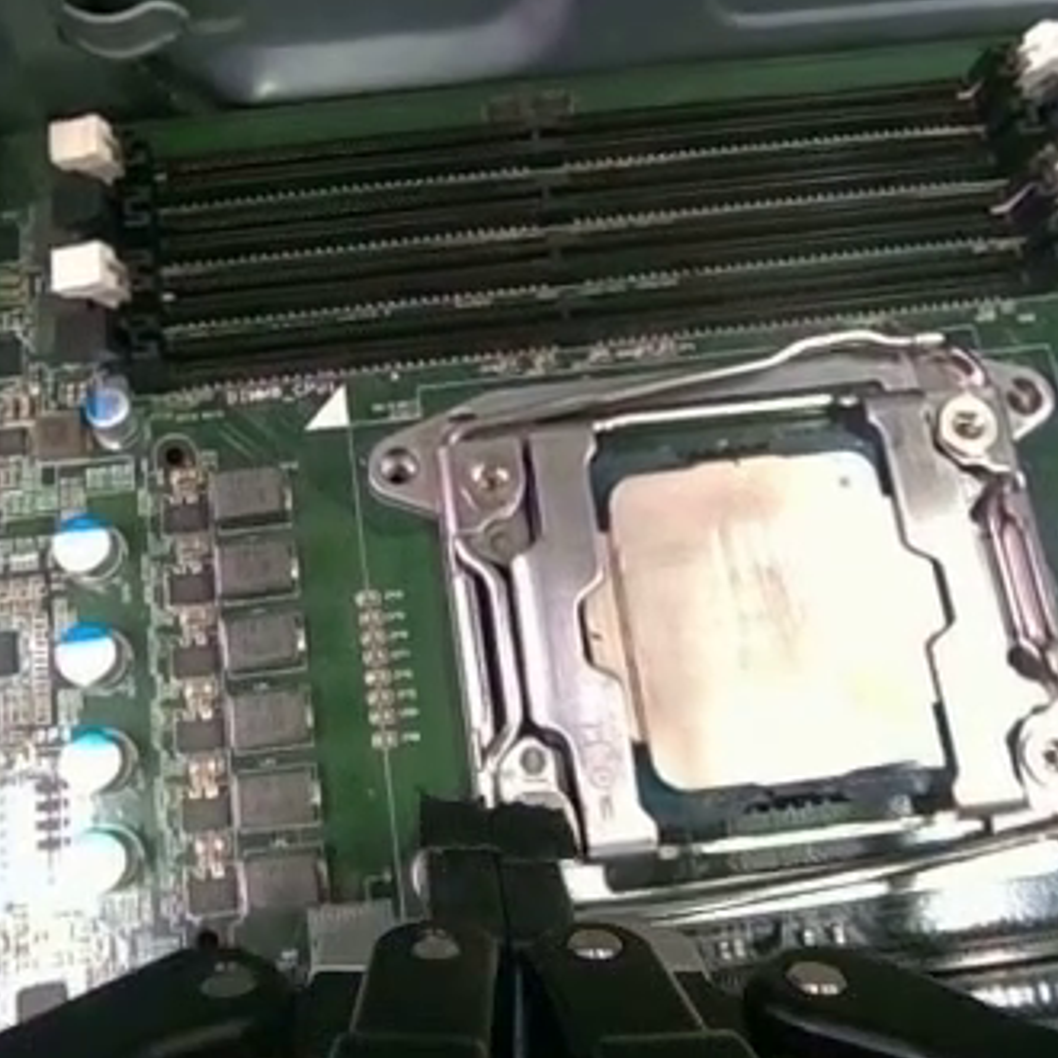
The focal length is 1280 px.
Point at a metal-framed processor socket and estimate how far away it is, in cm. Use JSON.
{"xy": [774, 601], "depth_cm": 17.4}
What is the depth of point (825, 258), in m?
0.199
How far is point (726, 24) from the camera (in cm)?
20.4
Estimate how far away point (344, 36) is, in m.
0.202
